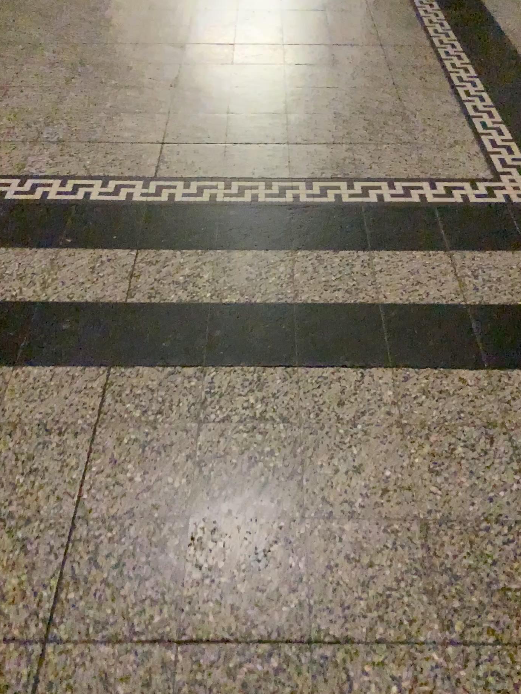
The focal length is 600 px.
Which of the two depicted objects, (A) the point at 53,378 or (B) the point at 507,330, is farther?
(B) the point at 507,330

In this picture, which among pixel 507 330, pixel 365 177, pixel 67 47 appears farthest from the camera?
pixel 67 47

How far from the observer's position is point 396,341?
1.34 metres

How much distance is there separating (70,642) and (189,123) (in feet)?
5.40

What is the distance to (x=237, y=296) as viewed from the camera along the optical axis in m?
1.45

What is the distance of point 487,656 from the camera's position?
0.90 meters

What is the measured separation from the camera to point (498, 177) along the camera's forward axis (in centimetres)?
182

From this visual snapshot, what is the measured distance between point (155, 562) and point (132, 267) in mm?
773

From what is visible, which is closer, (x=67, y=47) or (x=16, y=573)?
(x=16, y=573)

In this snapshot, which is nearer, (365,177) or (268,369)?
(268,369)

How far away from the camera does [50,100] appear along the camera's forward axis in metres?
2.15

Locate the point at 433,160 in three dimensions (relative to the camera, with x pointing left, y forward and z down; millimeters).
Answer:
(-540, 1876, -584)

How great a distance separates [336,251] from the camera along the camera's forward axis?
157cm

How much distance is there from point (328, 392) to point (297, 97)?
1.36 metres

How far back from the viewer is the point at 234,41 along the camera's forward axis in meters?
2.54

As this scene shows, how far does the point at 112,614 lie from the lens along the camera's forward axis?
946 mm

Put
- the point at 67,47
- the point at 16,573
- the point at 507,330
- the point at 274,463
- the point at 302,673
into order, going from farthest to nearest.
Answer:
the point at 67,47
the point at 507,330
the point at 274,463
the point at 16,573
the point at 302,673

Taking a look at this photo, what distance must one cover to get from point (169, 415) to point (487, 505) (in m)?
0.62

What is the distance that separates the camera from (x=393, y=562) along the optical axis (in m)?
1.00

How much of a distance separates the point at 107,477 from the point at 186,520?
17cm

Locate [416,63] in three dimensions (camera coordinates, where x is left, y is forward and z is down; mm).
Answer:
(-618, 2379, -1124)

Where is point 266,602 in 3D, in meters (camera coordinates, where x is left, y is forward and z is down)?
(-0.01, 0.96, 0.40)

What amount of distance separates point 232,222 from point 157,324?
426 mm
